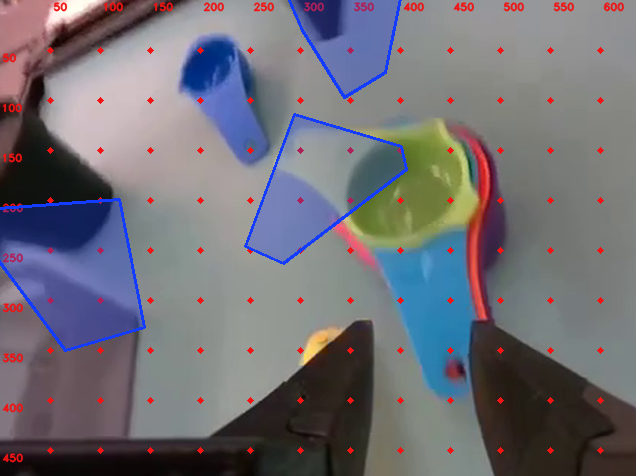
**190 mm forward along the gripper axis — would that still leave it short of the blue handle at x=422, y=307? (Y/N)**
N.

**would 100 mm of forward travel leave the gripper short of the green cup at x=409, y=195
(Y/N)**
Y.

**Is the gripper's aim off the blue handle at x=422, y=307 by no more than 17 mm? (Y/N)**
N.

